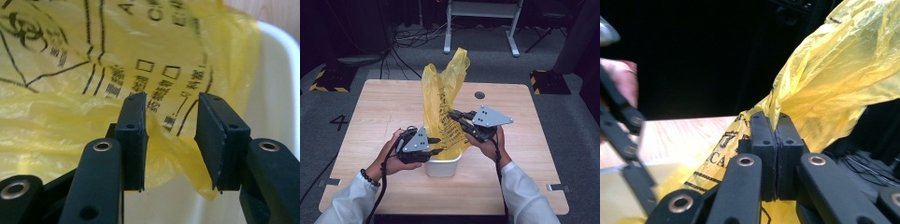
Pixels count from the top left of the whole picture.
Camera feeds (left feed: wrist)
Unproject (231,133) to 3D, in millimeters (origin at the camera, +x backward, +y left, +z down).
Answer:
(-77, -28, 8)

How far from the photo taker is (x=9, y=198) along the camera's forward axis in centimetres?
5.5

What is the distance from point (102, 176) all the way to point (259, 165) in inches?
1.79

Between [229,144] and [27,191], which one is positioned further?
[229,144]

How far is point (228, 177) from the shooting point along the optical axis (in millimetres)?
83

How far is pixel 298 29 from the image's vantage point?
315 millimetres

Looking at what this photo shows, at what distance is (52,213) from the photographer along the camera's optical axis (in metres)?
0.062

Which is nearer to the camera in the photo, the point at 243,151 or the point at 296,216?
the point at 296,216

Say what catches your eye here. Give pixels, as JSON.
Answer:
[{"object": "bag", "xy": [39, 78]}, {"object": "tub", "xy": [292, 89]}]

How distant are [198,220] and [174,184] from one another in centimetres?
4.2

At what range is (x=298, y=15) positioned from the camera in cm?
33.0

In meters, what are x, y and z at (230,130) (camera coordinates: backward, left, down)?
(-0.077, -0.028, 0.007)

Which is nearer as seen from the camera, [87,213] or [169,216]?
[87,213]

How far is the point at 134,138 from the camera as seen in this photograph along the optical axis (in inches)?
3.15

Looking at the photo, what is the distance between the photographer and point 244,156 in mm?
78

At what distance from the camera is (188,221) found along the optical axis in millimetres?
217

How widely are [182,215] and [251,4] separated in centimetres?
35.3

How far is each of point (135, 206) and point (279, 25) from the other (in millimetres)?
326
